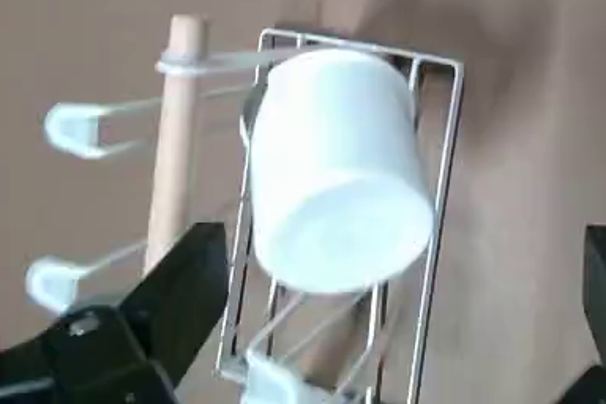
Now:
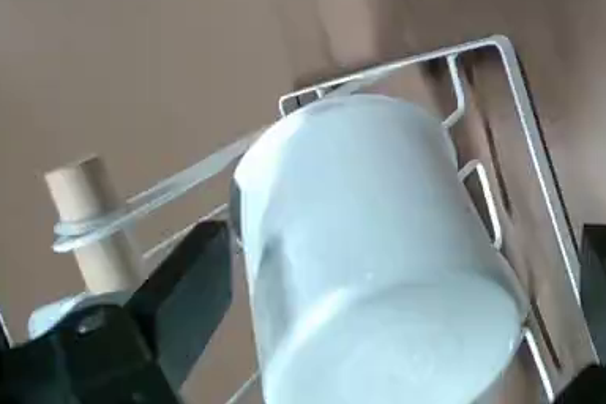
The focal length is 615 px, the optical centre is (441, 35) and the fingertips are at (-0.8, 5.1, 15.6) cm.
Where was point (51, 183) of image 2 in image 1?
[173, 23]
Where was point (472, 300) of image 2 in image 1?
[409, 205]
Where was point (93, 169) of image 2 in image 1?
[206, 28]
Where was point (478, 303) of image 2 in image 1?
[411, 209]
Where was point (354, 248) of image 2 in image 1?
[348, 149]
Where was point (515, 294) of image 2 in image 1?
[434, 215]
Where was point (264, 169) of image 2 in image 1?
[299, 78]
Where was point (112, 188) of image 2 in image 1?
[207, 45]
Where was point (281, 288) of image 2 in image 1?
[295, 158]
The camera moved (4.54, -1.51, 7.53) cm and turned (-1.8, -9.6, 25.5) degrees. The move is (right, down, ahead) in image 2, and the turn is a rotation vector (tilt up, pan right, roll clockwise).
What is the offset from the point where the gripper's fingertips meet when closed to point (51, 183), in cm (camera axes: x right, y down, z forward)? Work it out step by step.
Match in image 1: (173, 23)
Lens distortion: small
With the camera's turn undone = (173, 23) rotated by (1.8, 9.6, -25.5) degrees = (301, 94)
Parallax in x = 301 - 51 = 250 px
Pixels from centre = 301 - 441 = -140 px
Depth = (focal length · move right - pixels from centre · move ahead) / parallax = (615 · 4.54 - (-140) · 7.53) / 250 = (2792.1 - (-1054.2)) / 250 = 3846.3 / 250 = 15.4 cm
Right of the camera ≈ -9.9 cm
Down from the camera ≈ 3.8 cm
From the fingertips = (right, down, depth) - fingertips = (-9.9, 3.8, 15.4) - (-0.8, 5.1, 15.6) = (-9.1, -1.3, -0.2) cm
Is that point where the fingertips would close? no
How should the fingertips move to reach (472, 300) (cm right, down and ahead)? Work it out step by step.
Match in image 1: (409, 205)
Lens distortion: small
With the camera's turn undone = (409, 205) rotated by (1.8, 9.6, -25.5) degrees = (582, 162)
Parallax in y = 162 - 300 = -138 px
Pixels from centre = 162 - 35 = 127 px
Depth = (focal length · move down - pixels from centre · move ahead) / parallax = (615 · (-1.51) - 127 · 7.53) / (-138) = (-928.65 - 956.31) / (-138) = -1884.96 / (-138) = 13.7 cm
Right of the camera = (x - centre x) · depth / focal length = (472 - 441) · 13.7 / 615 = 0.7 cm
Down from the camera = (y - centre y) · depth / focal length = (300 - 35) · 13.7 / 615 = 5.9 cm
From the fingertips = (right, down, depth) - fingertips = (0.7, 5.9, 13.7) - (-0.8, 5.1, 15.6) = (1.5, 0.8, -1.9) cm
Is that point where the fingertips would close? yes
